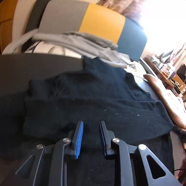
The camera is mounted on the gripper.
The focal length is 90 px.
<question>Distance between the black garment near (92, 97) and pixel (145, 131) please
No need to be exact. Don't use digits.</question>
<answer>One hundred fifty-four millimetres.</answer>
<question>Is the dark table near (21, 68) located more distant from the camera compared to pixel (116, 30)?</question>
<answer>No.</answer>
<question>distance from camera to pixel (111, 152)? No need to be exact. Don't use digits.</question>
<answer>Sixty-two millimetres.</answer>
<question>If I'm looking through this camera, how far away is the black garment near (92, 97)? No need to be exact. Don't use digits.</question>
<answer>One hundred eighty-two millimetres.</answer>
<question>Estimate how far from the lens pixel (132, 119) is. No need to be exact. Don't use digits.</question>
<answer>One hundred eighty-five millimetres.</answer>
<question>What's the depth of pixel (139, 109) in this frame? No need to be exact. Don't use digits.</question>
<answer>Two hundred twenty-two millimetres.</answer>
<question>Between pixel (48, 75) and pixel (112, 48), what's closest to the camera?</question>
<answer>Pixel (48, 75).</answer>
